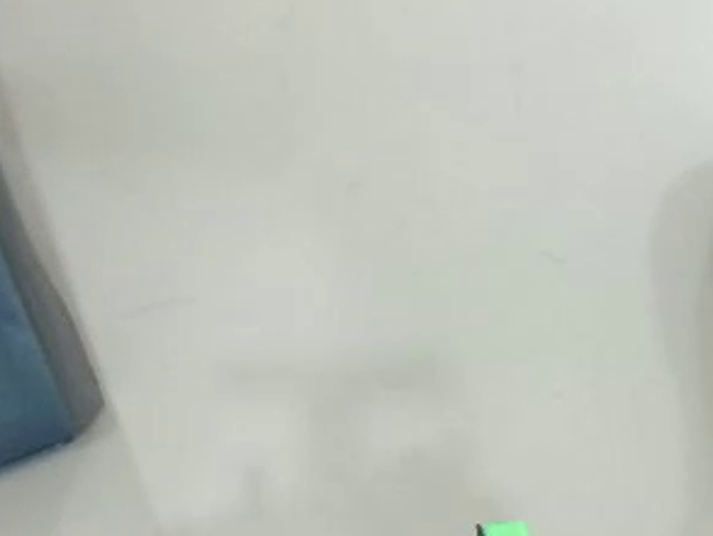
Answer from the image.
depth of the surface at (278, 342)
Give it in cm. Return JSON.
Answer:
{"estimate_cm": 33.0}
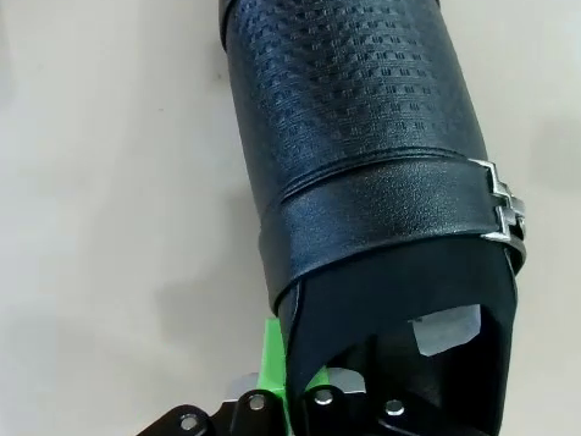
depth of the surface at (255, 358)
Give it in cm. Return JSON.
Answer:
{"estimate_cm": 21.2}
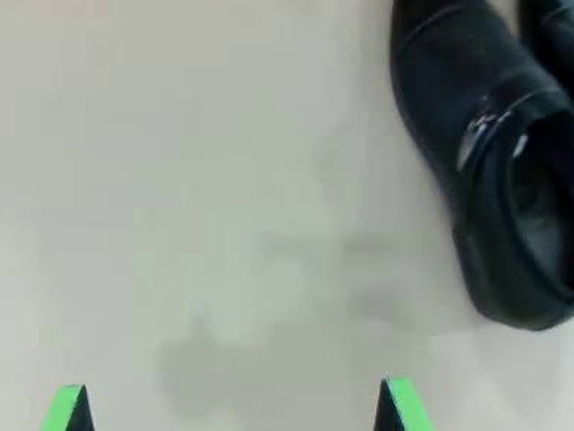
depth of the surface at (548, 397)
Give it in cm. Return JSON.
Answer:
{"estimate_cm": 34.3}
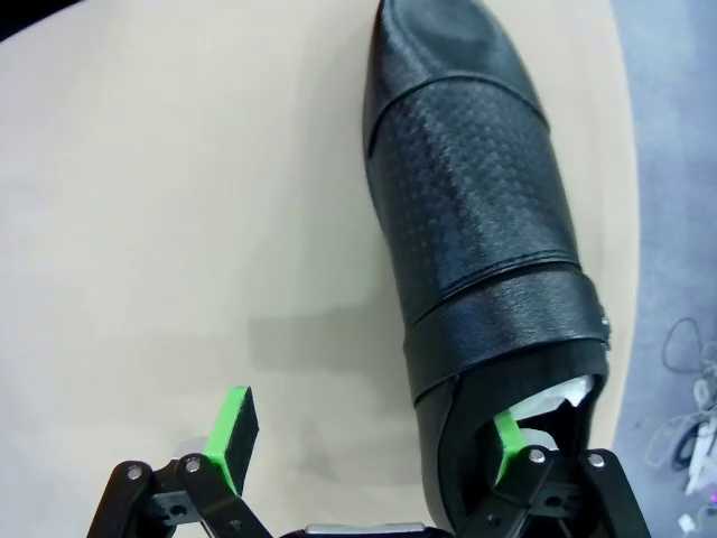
depth of the black glossy shoe @ (483, 202)
Give it in cm. Return JSON.
Answer:
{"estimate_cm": 12.6}
